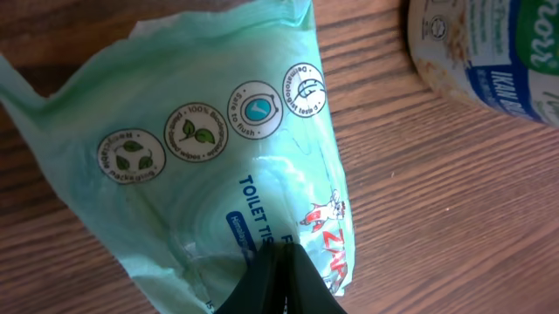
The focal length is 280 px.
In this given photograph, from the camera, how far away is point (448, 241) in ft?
0.505

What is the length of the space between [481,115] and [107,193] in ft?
0.480

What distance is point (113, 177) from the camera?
71 mm

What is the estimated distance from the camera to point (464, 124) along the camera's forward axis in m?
0.124

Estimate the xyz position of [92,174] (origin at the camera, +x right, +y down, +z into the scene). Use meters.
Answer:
(-0.049, 0.004, 0.073)

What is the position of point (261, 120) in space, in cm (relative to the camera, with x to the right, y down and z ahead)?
(-0.5, -1.0, 7.6)

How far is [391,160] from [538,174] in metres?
0.101

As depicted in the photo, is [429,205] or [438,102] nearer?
[438,102]

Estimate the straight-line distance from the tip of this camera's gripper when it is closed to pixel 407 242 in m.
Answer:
0.083

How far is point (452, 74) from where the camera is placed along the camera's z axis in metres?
0.085

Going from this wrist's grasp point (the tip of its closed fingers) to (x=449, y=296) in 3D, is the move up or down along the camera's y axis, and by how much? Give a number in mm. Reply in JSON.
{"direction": "down", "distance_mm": 54}

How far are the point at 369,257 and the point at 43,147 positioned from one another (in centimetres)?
13.6

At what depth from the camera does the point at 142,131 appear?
0.231ft

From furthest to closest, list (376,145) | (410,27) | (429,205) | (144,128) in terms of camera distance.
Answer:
1. (429,205)
2. (376,145)
3. (410,27)
4. (144,128)

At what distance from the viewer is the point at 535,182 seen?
15.7cm

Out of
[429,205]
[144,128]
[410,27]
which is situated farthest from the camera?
[429,205]

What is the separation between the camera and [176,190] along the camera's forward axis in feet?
0.240

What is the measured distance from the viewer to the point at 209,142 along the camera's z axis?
0.074 metres

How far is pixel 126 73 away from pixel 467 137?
13.7 cm

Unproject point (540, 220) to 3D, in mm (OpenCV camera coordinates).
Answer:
(160, 38, 173)

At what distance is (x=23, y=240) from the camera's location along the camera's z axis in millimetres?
89

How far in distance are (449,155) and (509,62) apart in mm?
69

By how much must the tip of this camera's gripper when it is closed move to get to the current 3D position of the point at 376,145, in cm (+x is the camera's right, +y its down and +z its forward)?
(3.9, -3.9, 1.9)

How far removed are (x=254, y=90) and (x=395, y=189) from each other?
0.084 meters

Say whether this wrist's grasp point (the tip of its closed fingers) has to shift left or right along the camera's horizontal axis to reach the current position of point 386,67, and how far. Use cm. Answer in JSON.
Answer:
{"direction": "right", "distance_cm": 3.9}

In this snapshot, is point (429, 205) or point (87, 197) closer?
point (87, 197)

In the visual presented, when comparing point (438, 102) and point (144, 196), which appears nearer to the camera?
point (144, 196)
